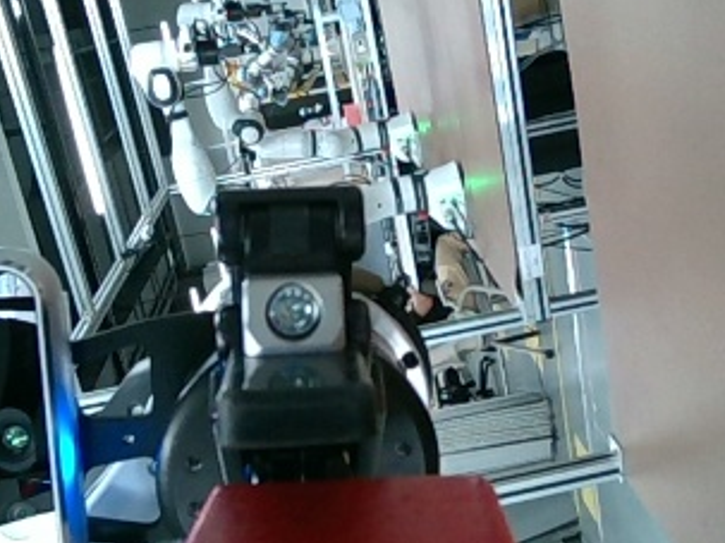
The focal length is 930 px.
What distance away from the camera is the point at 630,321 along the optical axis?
4.498ft

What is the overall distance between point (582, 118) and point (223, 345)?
1.277 metres

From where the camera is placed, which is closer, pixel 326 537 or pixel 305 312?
pixel 326 537

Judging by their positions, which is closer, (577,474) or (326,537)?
(326,537)

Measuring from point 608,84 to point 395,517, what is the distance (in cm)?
117.0

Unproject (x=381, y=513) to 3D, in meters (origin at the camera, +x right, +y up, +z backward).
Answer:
(0.003, -0.038, -0.148)

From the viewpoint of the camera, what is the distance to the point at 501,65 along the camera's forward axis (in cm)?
204.4

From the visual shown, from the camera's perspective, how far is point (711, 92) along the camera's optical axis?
908 mm

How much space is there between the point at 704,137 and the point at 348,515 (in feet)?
2.948

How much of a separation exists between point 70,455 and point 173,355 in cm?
4.7

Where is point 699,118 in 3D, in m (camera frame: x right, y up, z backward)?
(0.354, 0.161, -0.948)

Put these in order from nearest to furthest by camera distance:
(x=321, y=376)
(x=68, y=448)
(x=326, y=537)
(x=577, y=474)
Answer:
(x=326, y=537)
(x=321, y=376)
(x=68, y=448)
(x=577, y=474)

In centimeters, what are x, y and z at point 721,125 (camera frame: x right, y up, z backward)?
(36.0, 14.7, -90.4)

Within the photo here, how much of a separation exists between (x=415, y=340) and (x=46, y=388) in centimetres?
12.8

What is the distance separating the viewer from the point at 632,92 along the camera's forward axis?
114.8 cm

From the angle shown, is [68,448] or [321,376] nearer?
[321,376]

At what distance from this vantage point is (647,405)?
1356mm

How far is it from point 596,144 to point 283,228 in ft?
4.013

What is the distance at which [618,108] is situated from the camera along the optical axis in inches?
47.92

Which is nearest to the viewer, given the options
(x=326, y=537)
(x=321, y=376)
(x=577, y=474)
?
(x=326, y=537)

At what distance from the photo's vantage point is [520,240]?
7.236 feet

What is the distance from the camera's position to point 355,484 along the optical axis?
0.162 m

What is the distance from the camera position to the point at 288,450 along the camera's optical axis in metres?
0.185
